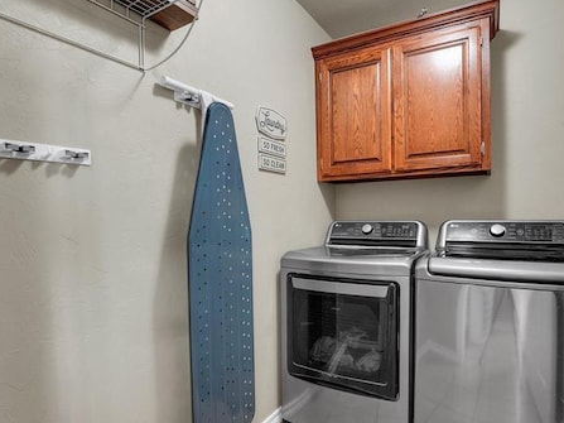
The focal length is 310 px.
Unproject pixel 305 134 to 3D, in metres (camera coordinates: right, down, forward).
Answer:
(0.17, -0.51, 2.09)

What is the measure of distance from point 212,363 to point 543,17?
8.42 ft

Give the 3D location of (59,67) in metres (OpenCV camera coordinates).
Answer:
(-0.62, -0.41, 0.97)

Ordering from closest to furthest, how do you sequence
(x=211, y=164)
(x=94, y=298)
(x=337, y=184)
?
(x=94, y=298) < (x=211, y=164) < (x=337, y=184)

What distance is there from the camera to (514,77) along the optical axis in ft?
5.93

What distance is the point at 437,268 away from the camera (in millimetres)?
1250

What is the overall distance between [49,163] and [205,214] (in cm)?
48

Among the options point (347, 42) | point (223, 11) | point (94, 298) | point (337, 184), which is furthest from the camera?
point (337, 184)

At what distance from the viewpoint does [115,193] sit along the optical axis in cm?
109

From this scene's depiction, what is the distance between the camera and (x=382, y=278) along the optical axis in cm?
138

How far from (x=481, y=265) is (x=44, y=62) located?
159 centimetres

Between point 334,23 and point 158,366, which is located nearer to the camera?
point 158,366

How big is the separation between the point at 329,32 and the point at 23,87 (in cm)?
205

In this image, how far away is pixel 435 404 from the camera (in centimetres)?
124

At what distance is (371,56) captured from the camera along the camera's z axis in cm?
192

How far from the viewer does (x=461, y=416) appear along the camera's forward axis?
3.86ft

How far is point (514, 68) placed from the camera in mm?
1808

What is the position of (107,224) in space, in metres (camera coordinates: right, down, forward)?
(-0.55, 0.04, 1.06)

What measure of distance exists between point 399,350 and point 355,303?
0.29 meters

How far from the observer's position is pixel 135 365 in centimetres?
111

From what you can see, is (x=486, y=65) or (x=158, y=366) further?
(x=486, y=65)

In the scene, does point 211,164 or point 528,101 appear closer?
point 211,164

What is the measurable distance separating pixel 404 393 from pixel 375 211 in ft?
4.09
